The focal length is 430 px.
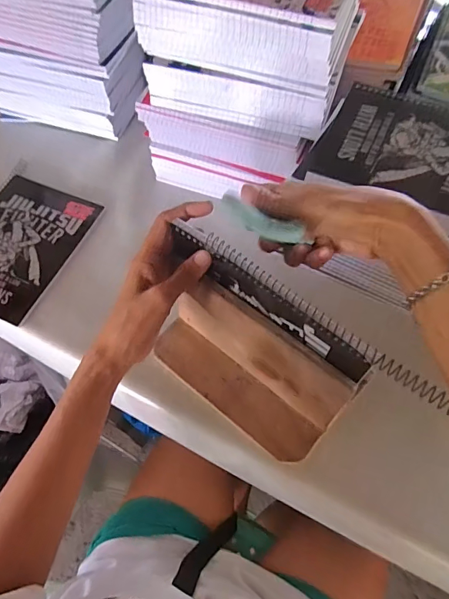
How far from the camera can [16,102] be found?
617mm

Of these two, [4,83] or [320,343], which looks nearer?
[320,343]

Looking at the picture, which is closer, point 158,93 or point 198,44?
point 198,44

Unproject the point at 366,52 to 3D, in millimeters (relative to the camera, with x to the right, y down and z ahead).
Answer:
(169, -296, 555)

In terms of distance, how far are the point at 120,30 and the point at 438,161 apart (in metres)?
0.394

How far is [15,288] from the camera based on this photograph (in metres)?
0.498

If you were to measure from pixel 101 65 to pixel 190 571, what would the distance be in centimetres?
58.2

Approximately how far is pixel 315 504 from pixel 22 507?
0.882 feet

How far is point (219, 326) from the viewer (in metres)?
0.432

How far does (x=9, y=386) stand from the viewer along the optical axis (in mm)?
555

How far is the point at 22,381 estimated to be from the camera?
0.569m

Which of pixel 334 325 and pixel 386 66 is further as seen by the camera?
pixel 386 66

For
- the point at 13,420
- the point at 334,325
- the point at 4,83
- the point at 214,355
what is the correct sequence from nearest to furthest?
the point at 334,325
the point at 214,355
the point at 13,420
the point at 4,83

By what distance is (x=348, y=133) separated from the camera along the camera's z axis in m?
0.455

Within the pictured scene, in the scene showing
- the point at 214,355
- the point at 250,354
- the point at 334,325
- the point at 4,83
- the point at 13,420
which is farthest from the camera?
the point at 4,83

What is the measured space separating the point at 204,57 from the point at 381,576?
639 mm

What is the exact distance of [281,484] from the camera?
424mm

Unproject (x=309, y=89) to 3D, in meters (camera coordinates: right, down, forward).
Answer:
(0.081, -0.203, 0.441)

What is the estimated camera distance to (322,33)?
0.399 metres

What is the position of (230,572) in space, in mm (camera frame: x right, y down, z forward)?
(7, 322, 489)

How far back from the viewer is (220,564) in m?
0.499

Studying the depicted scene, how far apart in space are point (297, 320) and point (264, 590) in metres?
0.349

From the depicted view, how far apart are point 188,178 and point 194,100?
4.25 inches
